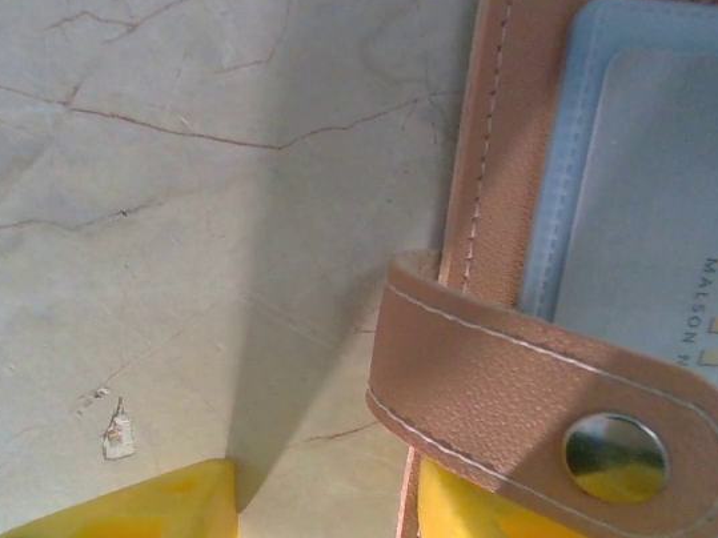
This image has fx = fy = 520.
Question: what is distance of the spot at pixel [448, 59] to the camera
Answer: 7.6 centimetres

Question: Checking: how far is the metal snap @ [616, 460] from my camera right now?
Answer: 5.5 centimetres

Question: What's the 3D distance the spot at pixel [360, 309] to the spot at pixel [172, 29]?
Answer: 4.9 centimetres

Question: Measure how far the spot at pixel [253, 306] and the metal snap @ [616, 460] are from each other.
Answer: 5.3 centimetres

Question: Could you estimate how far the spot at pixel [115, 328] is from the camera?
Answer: 8.0 centimetres

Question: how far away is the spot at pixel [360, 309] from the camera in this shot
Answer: 8.4 centimetres

